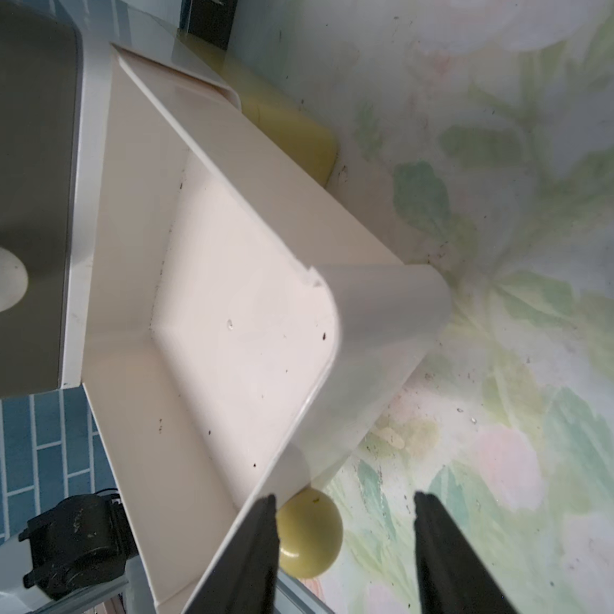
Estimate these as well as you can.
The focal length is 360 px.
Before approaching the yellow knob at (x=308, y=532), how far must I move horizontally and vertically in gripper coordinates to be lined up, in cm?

1.0 centimetres left, then 4.0 centimetres down

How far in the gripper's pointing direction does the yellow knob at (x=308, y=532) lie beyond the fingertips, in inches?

about 0.8 inches

